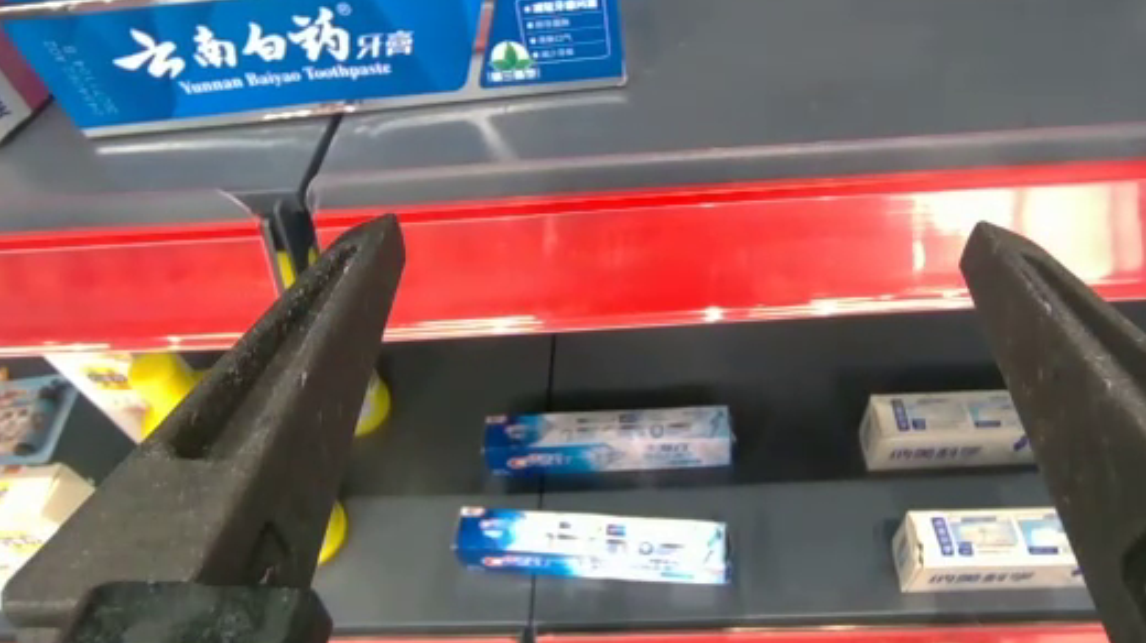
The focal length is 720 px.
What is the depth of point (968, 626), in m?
0.511
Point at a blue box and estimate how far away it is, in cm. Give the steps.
Position in the image: (662, 439)
Endpoints: (483, 447), (730, 435)
Size in the image = sqrt((730 - 483)^2 + (447 - 435)^2) = 247 px
True size: about 20.8 cm
Distance from the camera = focal length * true size / size in the image = 720 * 20.8 / 247 = 60.6 cm
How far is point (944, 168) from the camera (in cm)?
20.4
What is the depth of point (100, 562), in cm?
6.6
